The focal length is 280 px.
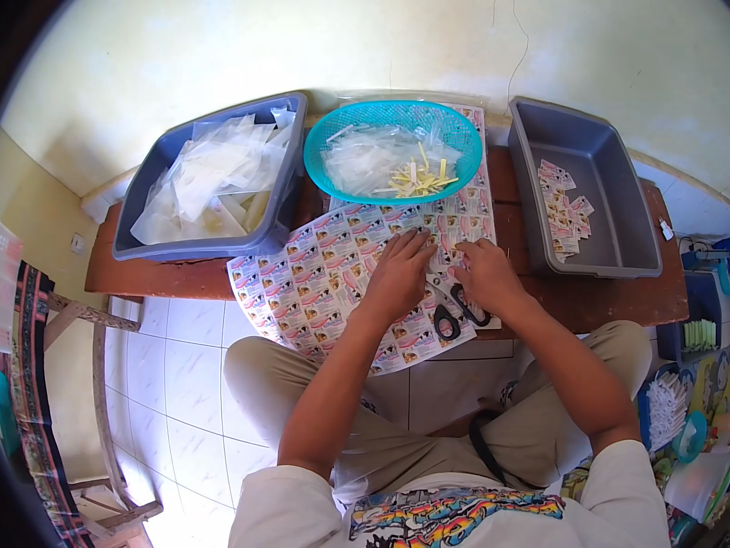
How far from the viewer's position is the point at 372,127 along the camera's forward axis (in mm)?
520

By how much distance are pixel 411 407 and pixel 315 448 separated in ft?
1.549

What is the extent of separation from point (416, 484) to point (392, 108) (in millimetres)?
708

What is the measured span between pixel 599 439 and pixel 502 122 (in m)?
0.664

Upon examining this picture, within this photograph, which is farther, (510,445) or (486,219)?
(486,219)

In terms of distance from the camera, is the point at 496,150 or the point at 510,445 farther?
the point at 496,150

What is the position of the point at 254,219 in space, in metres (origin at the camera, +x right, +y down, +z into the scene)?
(-0.205, -0.100, 0.481)

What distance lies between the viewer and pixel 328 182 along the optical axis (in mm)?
482

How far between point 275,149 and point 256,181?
0.239 feet

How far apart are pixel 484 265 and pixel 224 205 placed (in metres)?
0.463

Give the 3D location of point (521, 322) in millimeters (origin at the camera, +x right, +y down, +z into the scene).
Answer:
(200, 61, 316)

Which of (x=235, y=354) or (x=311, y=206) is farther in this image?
(x=311, y=206)

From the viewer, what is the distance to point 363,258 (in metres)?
0.506

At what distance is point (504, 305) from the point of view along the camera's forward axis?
0.336 metres

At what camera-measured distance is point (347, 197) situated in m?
0.483

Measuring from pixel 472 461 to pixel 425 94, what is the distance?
72.4 cm

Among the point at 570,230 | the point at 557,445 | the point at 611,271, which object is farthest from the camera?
the point at 570,230

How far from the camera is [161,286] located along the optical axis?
1.899 feet

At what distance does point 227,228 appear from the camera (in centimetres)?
47.3

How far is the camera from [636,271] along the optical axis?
0.321 metres

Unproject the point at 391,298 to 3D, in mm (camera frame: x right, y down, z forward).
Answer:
(37, 33, 387)

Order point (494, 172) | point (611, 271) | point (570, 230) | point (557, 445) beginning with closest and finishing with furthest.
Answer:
point (557, 445)
point (611, 271)
point (570, 230)
point (494, 172)

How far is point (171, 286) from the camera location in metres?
0.575
